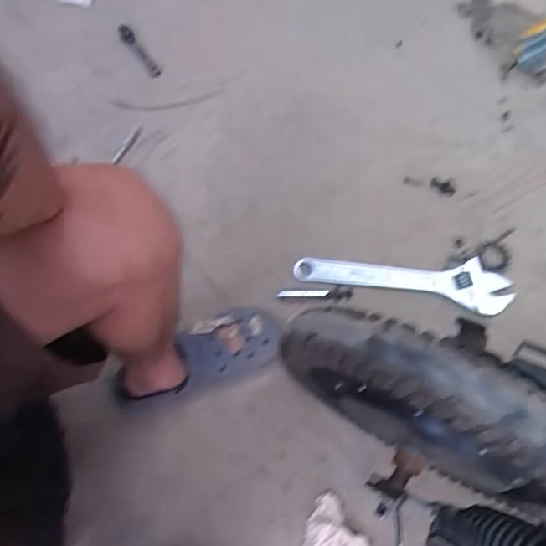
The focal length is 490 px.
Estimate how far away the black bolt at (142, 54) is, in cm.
89.2
